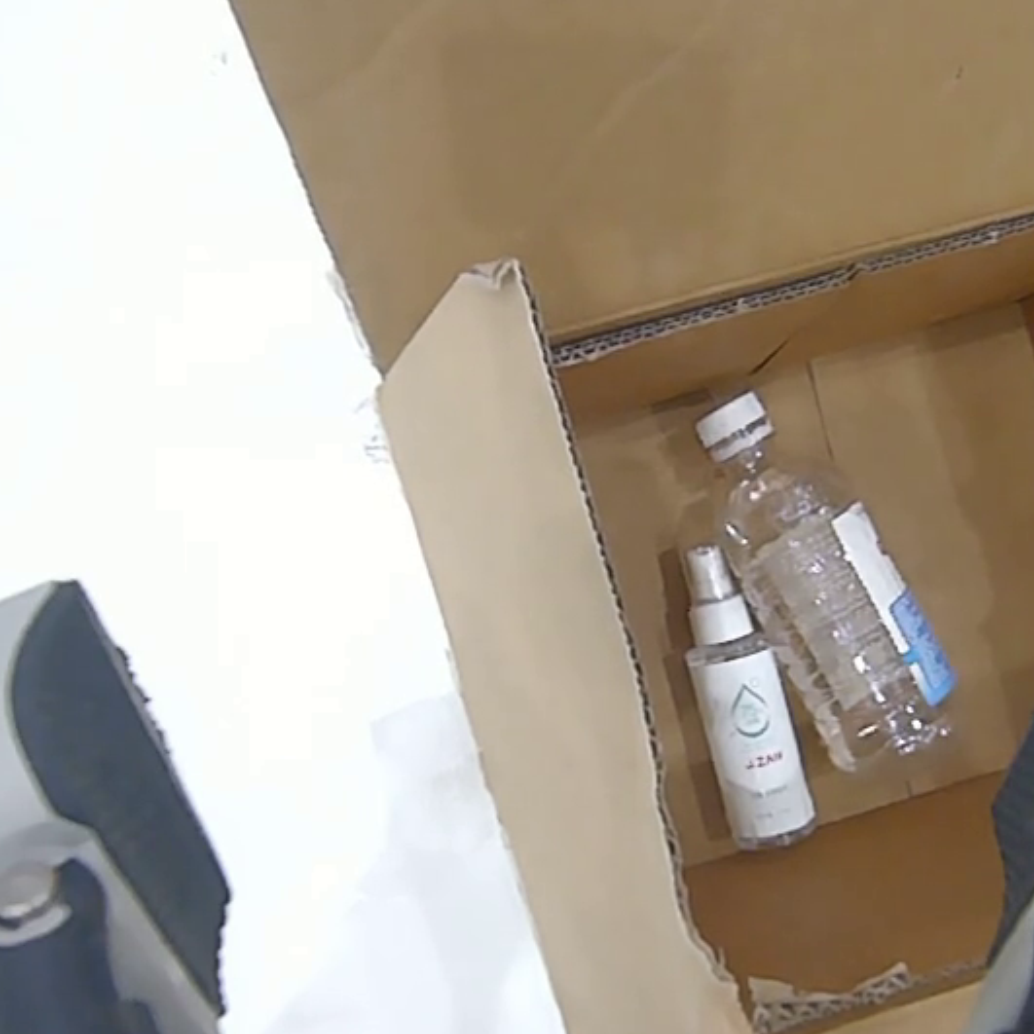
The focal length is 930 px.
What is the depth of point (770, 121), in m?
0.24
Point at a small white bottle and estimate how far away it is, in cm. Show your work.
Position in the image: (731, 664)
Edges: (701, 544), (779, 845)
Size in pixels = sqrt((779 - 701)^2 + (845 - 544)^2) = 311 px
Real size: about 14.0 cm
Distance from the camera = focal length * real size / size in pixels = 930 * 14.0 / 311 = 41.9 cm
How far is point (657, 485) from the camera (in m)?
0.44
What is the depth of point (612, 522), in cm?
43.8
